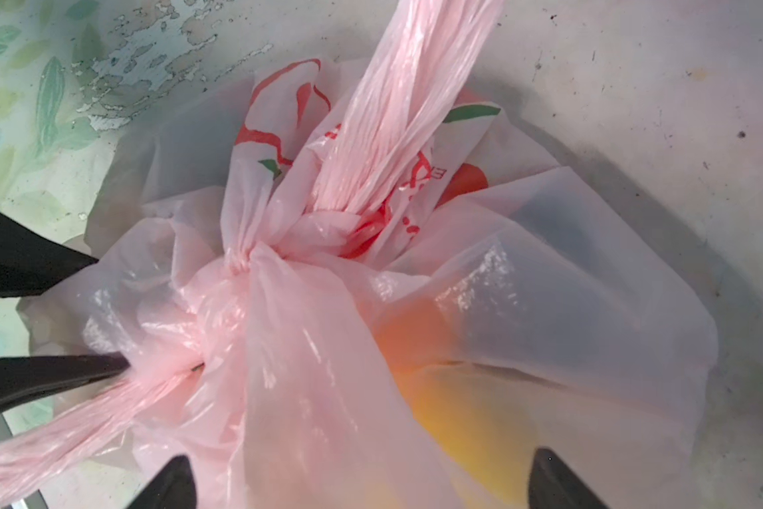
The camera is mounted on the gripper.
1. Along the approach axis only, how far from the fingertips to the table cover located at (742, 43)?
16.7 cm
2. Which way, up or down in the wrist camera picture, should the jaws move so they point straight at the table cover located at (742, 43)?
Up
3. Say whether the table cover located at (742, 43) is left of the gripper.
No
